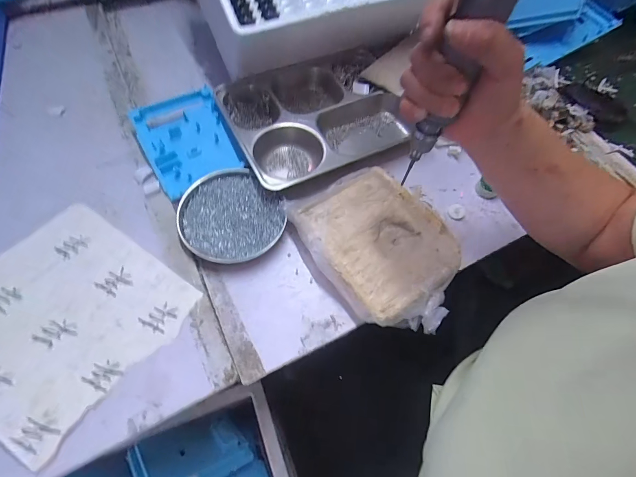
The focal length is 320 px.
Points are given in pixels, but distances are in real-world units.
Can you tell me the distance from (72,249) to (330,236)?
0.315 metres

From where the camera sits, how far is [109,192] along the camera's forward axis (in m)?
0.437

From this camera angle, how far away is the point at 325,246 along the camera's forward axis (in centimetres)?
39.4

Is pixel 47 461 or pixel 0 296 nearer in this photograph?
pixel 47 461

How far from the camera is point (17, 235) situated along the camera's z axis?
39.7 cm

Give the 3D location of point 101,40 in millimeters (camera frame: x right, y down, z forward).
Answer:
(-393, -360, 580)

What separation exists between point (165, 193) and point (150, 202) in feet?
0.077

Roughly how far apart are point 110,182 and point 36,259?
0.130 metres

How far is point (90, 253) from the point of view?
389mm

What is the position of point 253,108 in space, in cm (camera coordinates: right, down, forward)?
(-10.4, -20.8, 51.2)

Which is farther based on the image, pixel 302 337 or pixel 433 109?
pixel 302 337

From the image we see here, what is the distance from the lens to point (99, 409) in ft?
1.048

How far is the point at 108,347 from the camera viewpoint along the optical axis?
0.345m

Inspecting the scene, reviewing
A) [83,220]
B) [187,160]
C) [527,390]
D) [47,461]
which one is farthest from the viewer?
[187,160]

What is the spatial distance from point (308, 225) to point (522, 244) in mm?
287

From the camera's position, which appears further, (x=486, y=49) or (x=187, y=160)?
(x=187, y=160)

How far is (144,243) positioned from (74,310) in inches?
4.05

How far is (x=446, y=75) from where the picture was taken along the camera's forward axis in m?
0.229

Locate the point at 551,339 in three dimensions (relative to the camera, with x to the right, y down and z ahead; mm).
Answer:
(181, 78, 247)

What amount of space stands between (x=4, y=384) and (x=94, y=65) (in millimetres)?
509

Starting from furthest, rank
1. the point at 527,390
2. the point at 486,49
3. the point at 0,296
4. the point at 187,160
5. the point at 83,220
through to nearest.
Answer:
1. the point at 187,160
2. the point at 83,220
3. the point at 0,296
4. the point at 527,390
5. the point at 486,49

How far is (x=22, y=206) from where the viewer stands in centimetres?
41.9

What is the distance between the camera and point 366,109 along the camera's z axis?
52.7 centimetres
